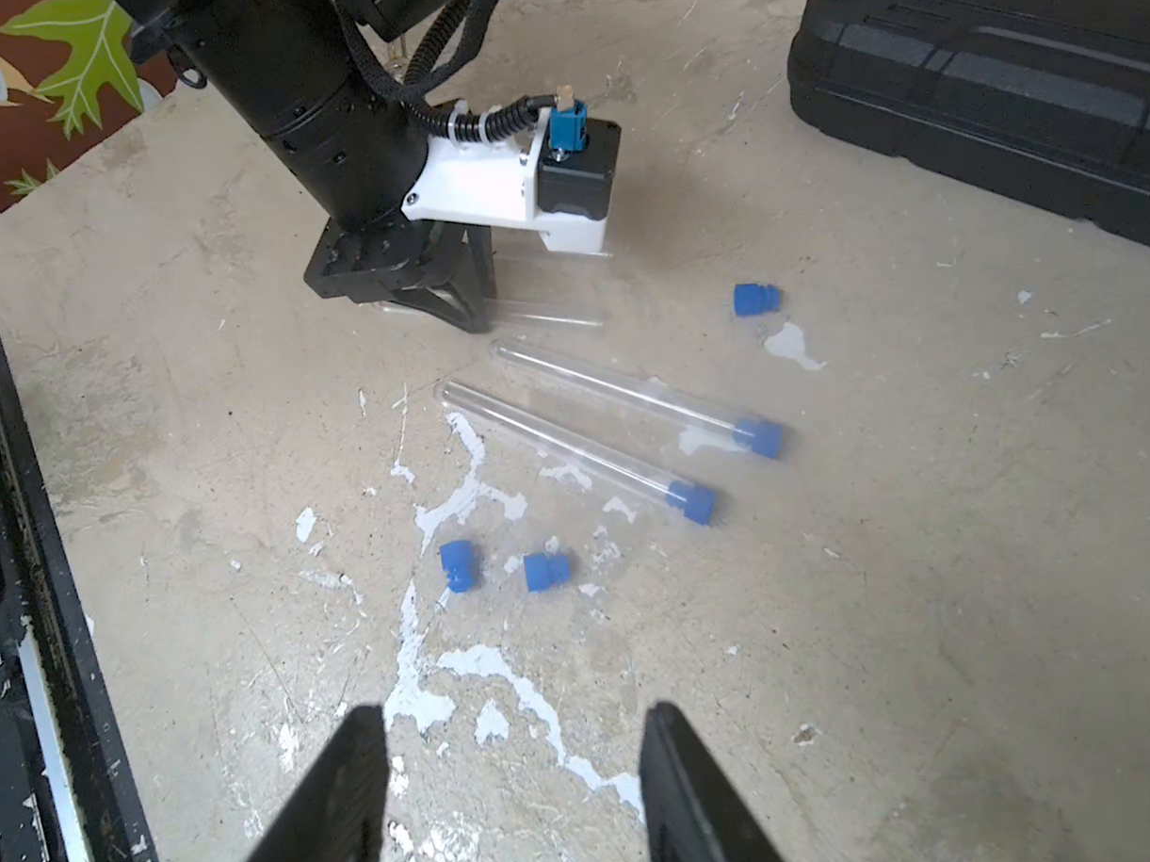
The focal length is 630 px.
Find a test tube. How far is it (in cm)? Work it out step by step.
Pixel: (634, 474)
Opposite edges: (442, 386), (712, 510)
Span in the image = √((712 − 442)² + (510 − 386)²) = 297 px
Physical span ≈ 16.0 cm
Distance = focal length × physical span ÷ span in the image = 630 × 16.0 ÷ 297 = 33.9 cm
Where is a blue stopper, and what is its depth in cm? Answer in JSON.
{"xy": [753, 298], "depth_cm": 33.4}
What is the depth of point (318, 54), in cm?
24.7
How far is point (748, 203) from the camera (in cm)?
37.7
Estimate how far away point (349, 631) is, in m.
0.32
